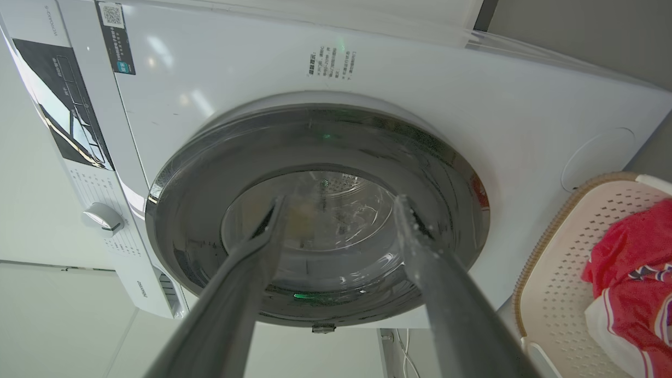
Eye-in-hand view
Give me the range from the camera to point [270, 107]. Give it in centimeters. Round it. Maybe 27 centimeters.
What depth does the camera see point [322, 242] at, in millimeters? Maybe 527 millimeters.
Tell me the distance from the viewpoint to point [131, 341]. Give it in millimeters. Point [131, 341] sits about 1170 millimeters away.
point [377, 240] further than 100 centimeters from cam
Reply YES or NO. NO
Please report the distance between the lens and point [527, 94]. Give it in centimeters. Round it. The camera is 32 centimeters from point [527, 94].
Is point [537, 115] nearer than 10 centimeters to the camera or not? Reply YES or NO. NO
